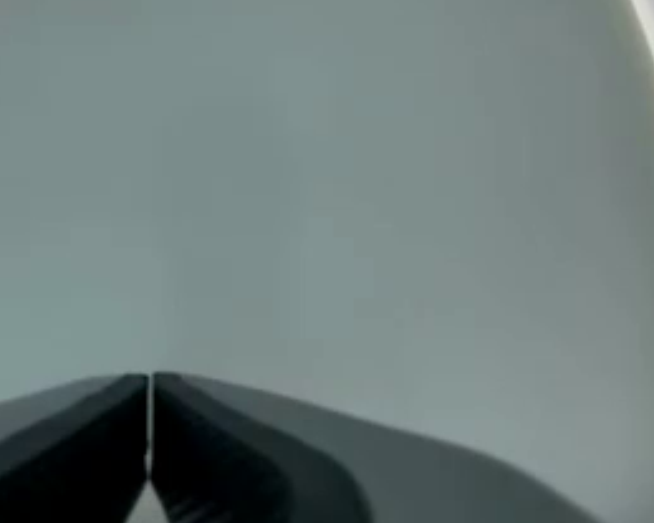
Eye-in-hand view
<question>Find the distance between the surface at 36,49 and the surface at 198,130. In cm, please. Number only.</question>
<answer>37.5</answer>
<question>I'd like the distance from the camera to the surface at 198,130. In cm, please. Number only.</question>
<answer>52.4</answer>
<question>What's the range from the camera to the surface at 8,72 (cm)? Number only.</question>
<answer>47.2</answer>
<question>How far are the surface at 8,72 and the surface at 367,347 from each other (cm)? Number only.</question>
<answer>78.1</answer>
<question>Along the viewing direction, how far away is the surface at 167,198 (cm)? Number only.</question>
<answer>52.3</answer>
